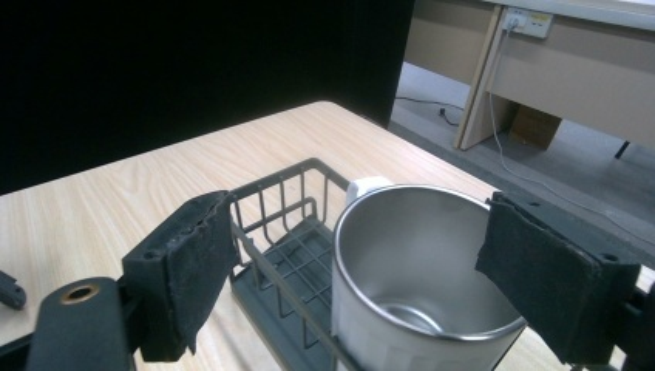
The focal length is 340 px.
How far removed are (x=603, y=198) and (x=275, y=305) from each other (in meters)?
1.779

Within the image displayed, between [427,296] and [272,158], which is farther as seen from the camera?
[272,158]

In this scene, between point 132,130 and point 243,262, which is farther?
point 132,130

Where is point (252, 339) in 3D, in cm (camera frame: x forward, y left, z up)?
(26.0, 5.8, -12.0)

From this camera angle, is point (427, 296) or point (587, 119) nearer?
point (427, 296)

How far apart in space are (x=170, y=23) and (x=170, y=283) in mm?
893

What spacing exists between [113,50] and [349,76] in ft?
2.775

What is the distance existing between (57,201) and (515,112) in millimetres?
1994

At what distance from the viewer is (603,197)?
1503 millimetres

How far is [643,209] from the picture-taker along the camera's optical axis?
1.450m

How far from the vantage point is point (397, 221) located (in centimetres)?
18.8

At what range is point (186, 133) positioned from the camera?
939 millimetres

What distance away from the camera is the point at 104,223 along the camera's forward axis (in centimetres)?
35.4

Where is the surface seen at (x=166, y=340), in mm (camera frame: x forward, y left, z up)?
(66, 32, -31)

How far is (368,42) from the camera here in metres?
1.358

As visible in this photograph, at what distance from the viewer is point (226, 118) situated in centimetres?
100.7

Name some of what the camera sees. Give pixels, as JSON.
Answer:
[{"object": "wire basket", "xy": [285, 192]}]

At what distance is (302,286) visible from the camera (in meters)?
0.261
